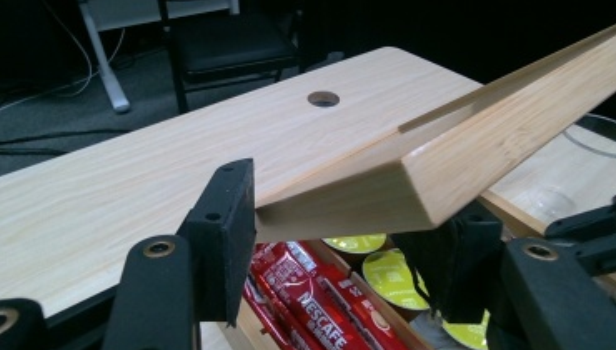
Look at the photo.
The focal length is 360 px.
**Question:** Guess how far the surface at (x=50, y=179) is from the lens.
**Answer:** Approx. 40.5 centimeters.

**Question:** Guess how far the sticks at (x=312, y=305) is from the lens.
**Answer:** Approx. 21.8 centimeters.

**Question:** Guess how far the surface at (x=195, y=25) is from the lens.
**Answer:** Approx. 135.2 centimeters.

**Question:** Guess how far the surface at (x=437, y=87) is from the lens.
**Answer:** Approx. 59.9 centimeters.

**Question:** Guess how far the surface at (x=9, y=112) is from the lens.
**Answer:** Approx. 163.9 centimeters.

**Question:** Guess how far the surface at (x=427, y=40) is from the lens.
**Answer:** Approx. 131.8 centimeters.

